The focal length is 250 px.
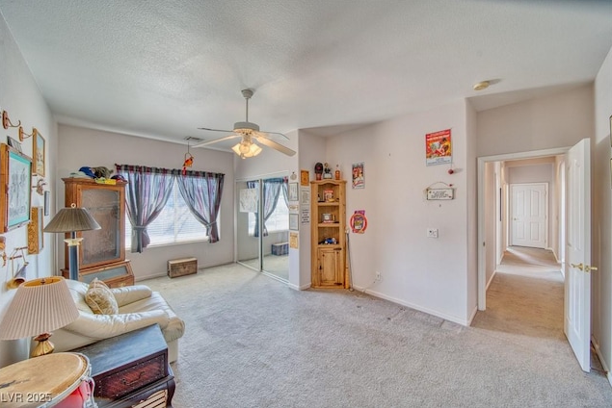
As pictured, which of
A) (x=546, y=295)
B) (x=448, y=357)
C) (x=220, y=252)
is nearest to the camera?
(x=448, y=357)

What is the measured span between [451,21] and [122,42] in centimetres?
229

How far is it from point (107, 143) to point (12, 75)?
278 cm

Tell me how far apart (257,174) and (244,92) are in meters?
2.56

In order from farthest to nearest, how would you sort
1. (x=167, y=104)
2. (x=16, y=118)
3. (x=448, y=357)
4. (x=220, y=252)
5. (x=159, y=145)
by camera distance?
(x=220, y=252) > (x=159, y=145) > (x=167, y=104) > (x=448, y=357) > (x=16, y=118)

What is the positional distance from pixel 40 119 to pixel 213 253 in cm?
358

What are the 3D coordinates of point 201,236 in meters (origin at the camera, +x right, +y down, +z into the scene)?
(-2.27, 0.70, 5.34)

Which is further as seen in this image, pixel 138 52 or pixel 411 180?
pixel 411 180

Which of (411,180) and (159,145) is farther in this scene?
(159,145)

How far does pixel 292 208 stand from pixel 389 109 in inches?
82.5

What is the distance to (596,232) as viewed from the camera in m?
2.39

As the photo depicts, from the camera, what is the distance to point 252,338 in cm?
264

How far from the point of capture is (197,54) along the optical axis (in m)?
1.93

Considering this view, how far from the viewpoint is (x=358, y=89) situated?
255 centimetres

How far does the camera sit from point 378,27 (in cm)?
164

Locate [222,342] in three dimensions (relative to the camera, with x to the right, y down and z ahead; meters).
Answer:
(-0.88, 1.45, 2.57)

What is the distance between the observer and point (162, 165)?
4.75 metres

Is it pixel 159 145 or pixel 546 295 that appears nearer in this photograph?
pixel 546 295

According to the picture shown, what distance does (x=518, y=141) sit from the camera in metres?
2.94

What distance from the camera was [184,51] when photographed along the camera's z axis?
189 centimetres

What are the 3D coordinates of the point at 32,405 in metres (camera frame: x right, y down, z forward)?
(-1.09, 0.81, 0.98)

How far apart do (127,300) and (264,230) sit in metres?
2.71

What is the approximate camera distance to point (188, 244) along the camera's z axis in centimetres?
509
